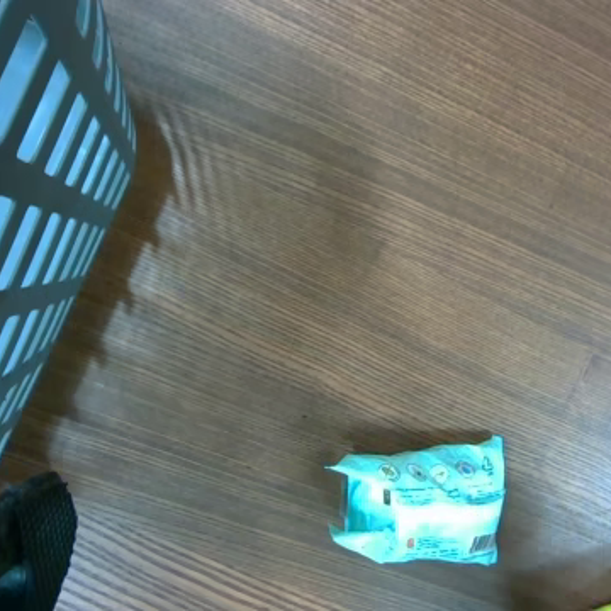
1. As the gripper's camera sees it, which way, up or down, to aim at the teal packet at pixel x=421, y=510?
down
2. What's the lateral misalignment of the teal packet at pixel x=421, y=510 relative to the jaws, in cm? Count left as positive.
-4.1
